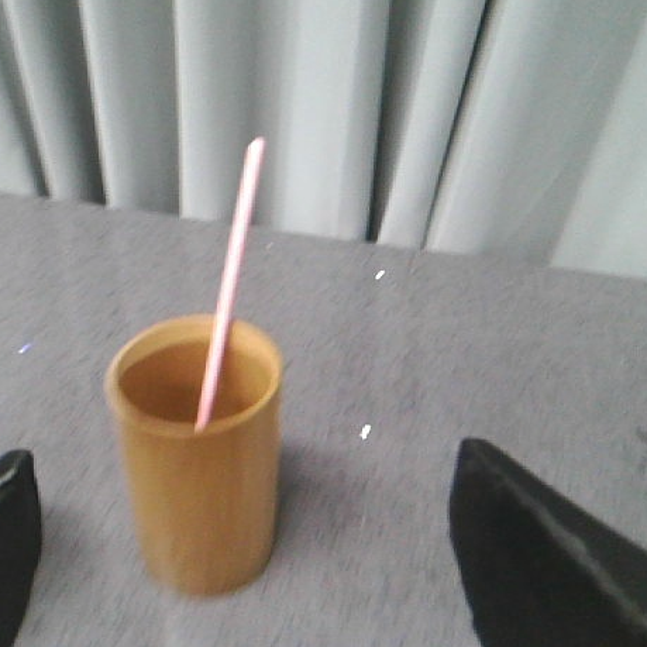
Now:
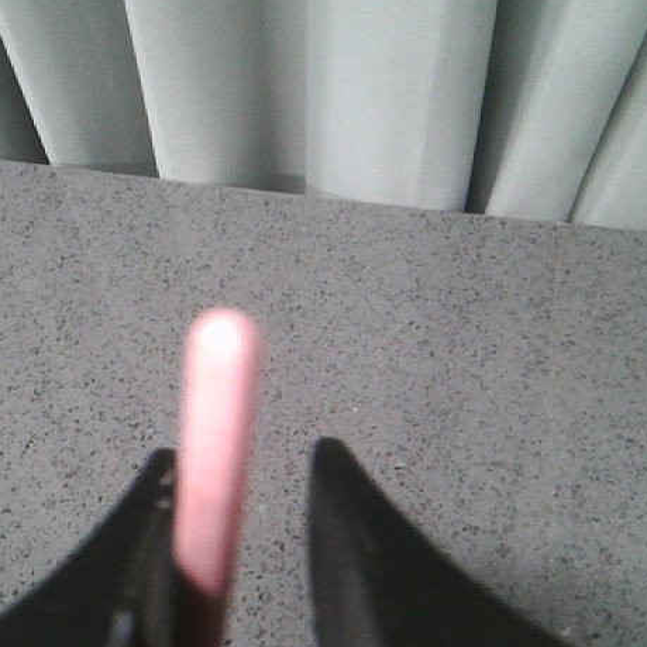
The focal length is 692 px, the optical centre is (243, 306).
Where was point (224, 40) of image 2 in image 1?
[229, 134]
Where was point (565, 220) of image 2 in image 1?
[421, 246]
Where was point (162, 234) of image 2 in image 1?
[183, 243]
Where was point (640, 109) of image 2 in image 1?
[449, 180]
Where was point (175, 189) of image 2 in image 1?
[191, 222]
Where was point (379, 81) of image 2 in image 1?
[314, 159]
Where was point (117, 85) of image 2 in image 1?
[160, 160]
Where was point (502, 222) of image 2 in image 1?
[384, 246]
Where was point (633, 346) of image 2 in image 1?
[446, 302]
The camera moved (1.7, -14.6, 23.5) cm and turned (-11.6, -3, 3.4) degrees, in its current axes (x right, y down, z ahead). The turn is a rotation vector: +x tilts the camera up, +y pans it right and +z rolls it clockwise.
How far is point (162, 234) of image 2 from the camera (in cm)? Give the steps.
Same point in image 1: (183, 243)
Lens distortion: small
With the camera's turn undone = (183, 243) rotated by (11.6, 3, -3.4) degrees = (210, 100)
Parallax in y = 100 - 234 = -134 px
Pixels from centre = 100 - 306 = -206 px
Depth = (focal length · move down - pixels from centre · move ahead) / parallax = (692 · (-14.6) - (-206) · 23.5) / (-134) = (-10103.2 - (-4841)) / (-134) = -5262.2 / (-134) = 39.3 cm
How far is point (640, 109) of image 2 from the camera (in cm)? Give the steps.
Same point in image 1: (449, 180)
Lens distortion: small
With the camera's turn undone = (449, 180) rotated by (11.6, 3, -3.4) degrees = (491, 9)
Parallax in x = 491 - 640 = -149 px
Pixels from centre = 491 - 243 = 248 px
Depth = (focal length · move right - pixels from centre · move ahead) / parallax = (692 · 1.7 - 248 · 23.5) / (-149) = (1176.4 - 5828) / (-149) = -4651.6 / (-149) = 31.2 cm
